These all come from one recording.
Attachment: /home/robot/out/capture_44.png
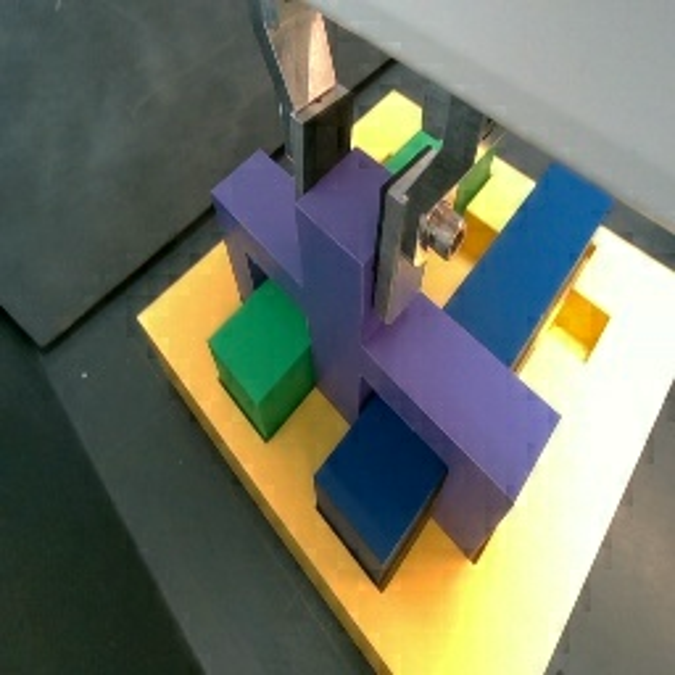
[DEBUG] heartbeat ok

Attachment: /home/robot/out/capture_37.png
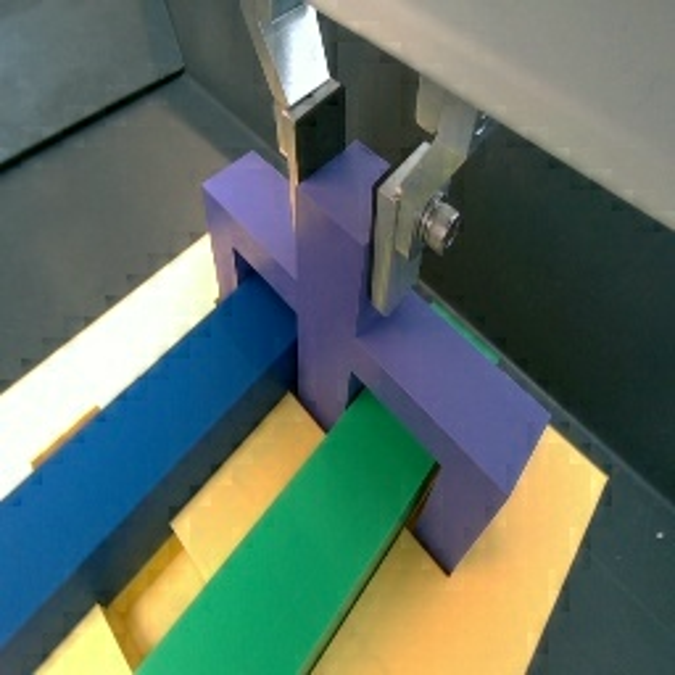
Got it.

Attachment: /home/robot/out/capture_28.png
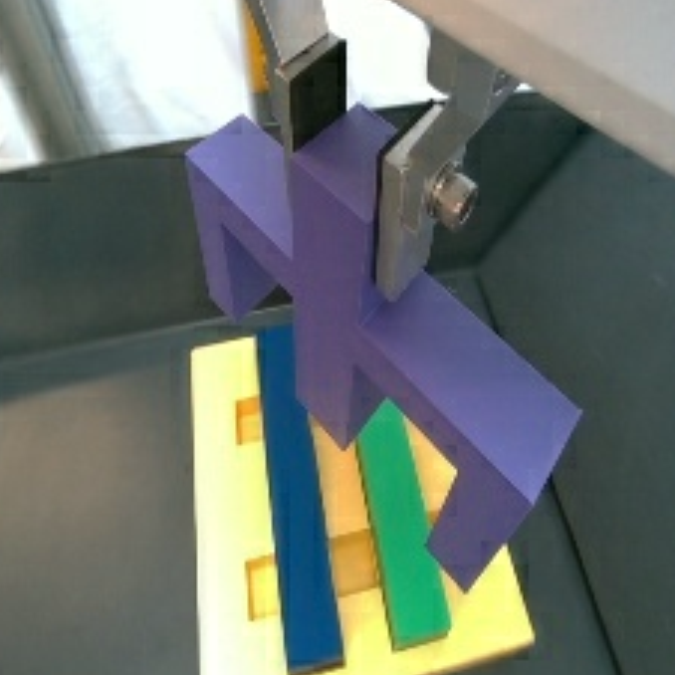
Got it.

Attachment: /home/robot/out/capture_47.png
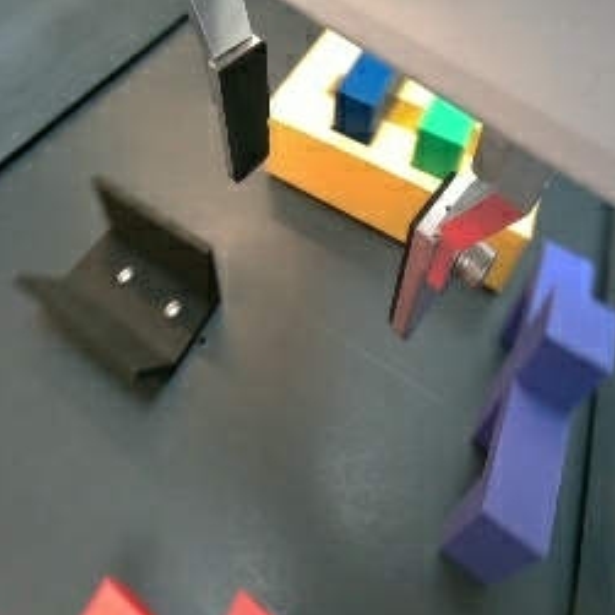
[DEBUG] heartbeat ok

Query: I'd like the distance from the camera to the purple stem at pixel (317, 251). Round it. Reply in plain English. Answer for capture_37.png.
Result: Estimated at 14cm.
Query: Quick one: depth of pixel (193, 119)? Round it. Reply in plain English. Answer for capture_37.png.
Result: It's roughly 40cm from the lens.
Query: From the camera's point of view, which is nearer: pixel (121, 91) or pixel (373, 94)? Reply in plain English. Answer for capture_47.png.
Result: Pixel (373, 94) is nearer the lens.
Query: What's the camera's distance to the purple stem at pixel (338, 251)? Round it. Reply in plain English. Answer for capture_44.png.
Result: 13cm or so.
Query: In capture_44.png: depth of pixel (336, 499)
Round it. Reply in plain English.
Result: About 15cm from the camera.
